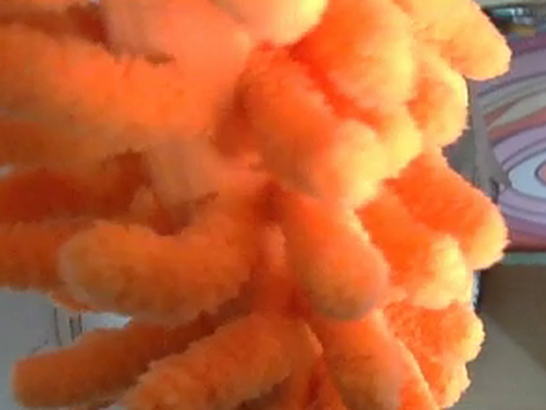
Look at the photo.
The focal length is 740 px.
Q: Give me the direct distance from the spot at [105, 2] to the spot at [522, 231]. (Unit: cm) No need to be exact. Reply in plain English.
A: Just about 88 cm.
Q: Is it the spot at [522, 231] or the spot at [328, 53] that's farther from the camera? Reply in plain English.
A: That's the spot at [522, 231].
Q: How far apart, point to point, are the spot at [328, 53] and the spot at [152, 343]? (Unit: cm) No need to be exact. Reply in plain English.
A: 4 cm or so.
